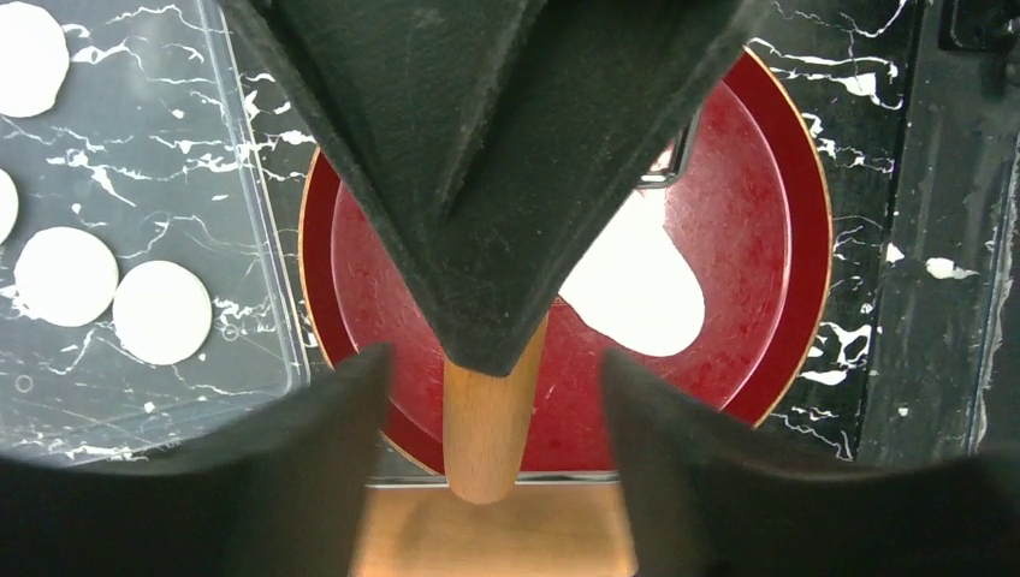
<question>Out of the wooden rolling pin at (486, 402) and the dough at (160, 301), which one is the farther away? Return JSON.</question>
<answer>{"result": "dough"}</answer>
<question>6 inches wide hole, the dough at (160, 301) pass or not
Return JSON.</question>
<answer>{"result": true}</answer>
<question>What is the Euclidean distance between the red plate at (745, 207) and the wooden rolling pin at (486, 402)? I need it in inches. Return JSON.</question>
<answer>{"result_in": 10.0}</answer>
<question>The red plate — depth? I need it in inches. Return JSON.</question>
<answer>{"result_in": 12.2}</answer>
